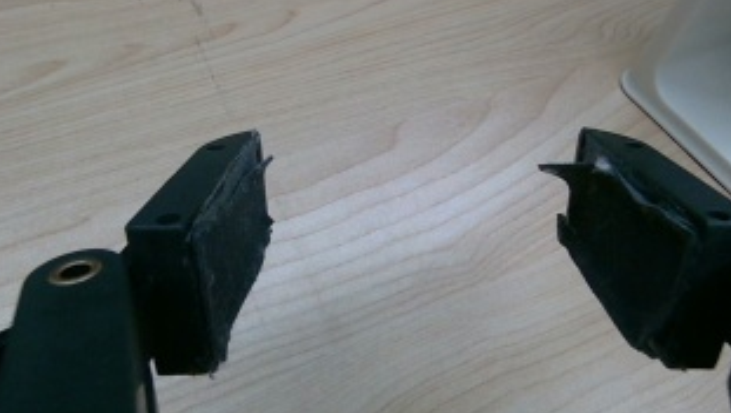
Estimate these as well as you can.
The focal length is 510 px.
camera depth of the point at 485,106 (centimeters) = 25
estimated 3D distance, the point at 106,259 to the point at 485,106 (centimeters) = 21
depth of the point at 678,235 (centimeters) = 7
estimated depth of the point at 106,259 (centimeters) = 8
